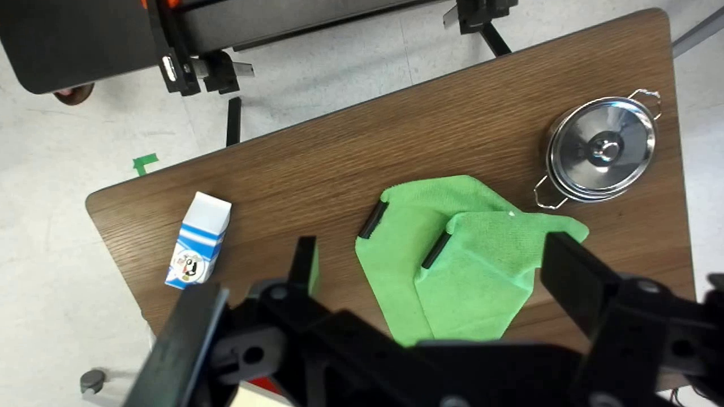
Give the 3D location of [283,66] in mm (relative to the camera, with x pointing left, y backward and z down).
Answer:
(204, -1069, -356)

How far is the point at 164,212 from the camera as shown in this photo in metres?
0.48

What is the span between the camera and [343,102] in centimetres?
108.6

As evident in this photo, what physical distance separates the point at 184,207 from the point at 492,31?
75.5 centimetres

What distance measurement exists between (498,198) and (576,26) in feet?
2.79

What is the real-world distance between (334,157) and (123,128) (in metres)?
0.98

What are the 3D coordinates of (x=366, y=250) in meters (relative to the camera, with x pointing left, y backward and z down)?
(-0.004, -0.476, 0.052)

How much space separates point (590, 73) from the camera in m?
0.40

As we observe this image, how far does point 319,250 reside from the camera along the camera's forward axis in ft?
1.59

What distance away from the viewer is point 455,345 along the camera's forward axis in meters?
0.10

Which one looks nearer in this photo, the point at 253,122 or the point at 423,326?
the point at 423,326

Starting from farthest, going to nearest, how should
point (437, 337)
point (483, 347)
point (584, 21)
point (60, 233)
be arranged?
point (60, 233) > point (584, 21) > point (437, 337) > point (483, 347)

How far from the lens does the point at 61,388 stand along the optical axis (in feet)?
4.76

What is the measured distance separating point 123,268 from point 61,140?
0.92 m

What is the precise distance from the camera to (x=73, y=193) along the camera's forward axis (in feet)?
4.03

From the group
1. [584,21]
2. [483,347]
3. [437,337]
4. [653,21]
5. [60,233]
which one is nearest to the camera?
[483,347]

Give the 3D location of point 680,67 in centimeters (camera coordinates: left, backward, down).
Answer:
(-82.2, -107.6, -35.7)

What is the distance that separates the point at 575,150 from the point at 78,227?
4.545 ft

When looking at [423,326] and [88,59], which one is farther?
[423,326]

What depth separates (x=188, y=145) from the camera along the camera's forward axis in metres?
1.18

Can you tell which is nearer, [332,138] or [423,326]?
[332,138]

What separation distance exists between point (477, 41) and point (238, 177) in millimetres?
796

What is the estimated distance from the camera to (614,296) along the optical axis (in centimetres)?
11.8
